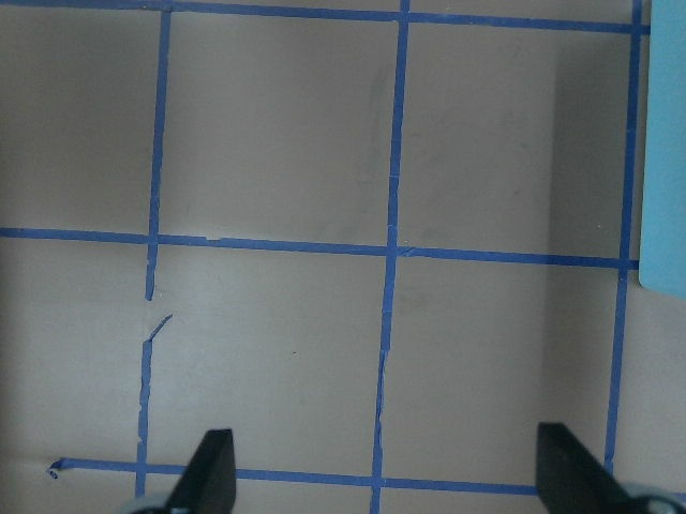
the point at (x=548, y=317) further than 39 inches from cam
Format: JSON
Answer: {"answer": false}
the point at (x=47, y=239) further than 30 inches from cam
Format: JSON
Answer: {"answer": false}
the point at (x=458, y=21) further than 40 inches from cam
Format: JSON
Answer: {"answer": false}
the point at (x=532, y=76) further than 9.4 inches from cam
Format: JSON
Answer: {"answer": true}
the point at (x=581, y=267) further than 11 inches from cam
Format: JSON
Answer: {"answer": true}
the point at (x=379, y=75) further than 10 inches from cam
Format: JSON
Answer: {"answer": true}
